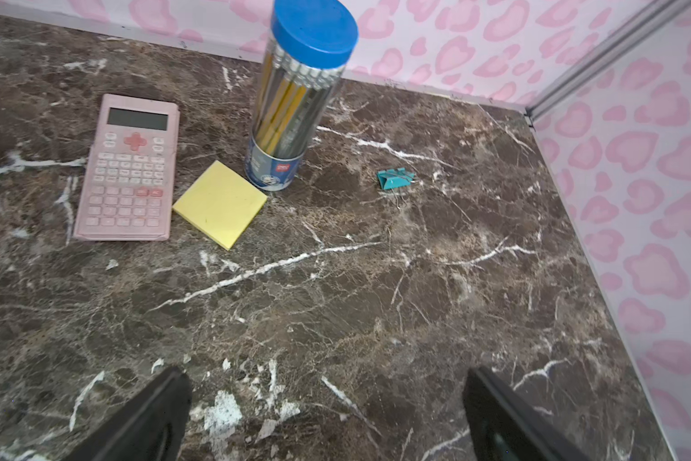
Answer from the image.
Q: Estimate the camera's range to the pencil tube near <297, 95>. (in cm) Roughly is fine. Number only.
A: 25
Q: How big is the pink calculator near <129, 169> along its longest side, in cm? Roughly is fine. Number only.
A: 16
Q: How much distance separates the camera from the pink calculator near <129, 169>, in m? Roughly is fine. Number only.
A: 0.32
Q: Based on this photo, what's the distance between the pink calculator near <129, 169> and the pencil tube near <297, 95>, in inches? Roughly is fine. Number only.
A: 8
